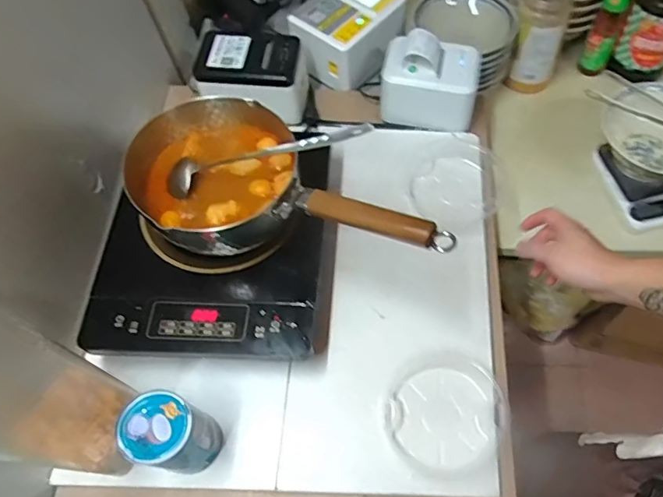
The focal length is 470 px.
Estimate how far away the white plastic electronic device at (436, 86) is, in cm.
73.4
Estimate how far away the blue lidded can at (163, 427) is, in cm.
51.8
